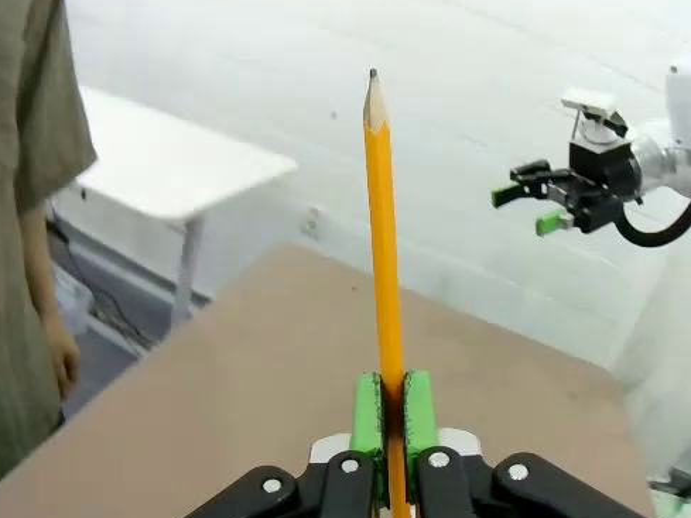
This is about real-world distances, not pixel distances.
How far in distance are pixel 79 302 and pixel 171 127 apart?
0.96 meters

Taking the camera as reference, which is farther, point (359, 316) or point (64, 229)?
point (64, 229)

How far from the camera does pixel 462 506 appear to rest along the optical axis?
8.9cm

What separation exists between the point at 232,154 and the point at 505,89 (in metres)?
0.85

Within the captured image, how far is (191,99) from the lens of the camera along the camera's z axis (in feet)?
5.80

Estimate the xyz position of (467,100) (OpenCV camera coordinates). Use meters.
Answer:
(0.371, -0.490, 1.501)

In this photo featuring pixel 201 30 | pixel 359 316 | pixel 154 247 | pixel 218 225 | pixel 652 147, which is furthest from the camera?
pixel 154 247

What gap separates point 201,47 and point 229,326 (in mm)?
1439

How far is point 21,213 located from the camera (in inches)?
20.60

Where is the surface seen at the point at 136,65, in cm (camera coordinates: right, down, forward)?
(-81.7, -74.6, 178.2)

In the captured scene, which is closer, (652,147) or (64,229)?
(652,147)

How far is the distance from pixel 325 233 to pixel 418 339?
45.06 inches

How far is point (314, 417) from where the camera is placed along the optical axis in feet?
1.61

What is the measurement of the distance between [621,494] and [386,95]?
1353 mm

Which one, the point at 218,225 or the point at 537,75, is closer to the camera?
the point at 537,75

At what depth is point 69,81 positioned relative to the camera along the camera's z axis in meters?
0.50

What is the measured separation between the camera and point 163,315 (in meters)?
2.00

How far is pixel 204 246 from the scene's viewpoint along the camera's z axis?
198.1 cm

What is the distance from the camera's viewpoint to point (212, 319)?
58.2 cm

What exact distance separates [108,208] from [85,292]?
0.49 meters

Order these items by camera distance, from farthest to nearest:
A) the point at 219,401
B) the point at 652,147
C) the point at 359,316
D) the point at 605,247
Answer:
the point at 605,247 → the point at 359,316 → the point at 652,147 → the point at 219,401

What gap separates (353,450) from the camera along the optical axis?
11.3 cm

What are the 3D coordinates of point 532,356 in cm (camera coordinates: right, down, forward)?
(27.7, 14.6, 72.0)
